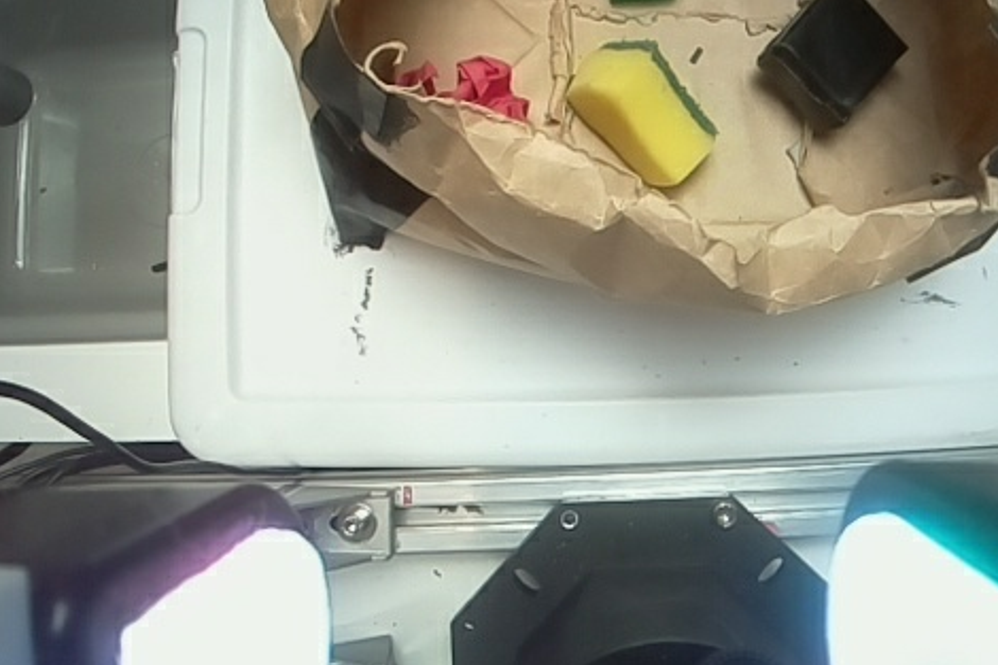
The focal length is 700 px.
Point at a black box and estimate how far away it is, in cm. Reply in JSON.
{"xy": [835, 49], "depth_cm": 27.0}
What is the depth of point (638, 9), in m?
0.302
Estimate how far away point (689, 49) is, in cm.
30.1
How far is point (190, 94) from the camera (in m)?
0.298
